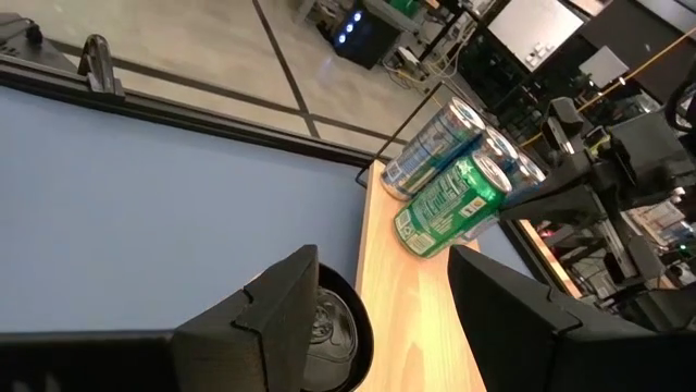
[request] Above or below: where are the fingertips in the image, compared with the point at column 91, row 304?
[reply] Above.
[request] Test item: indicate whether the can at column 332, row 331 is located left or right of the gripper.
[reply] Left.
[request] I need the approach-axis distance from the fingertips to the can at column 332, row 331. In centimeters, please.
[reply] ~1.2cm.
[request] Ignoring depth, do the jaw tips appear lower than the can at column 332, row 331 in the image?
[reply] No.
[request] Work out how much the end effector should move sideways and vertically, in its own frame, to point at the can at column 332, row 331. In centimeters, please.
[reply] 1.7cm to the left; 3.8cm down.
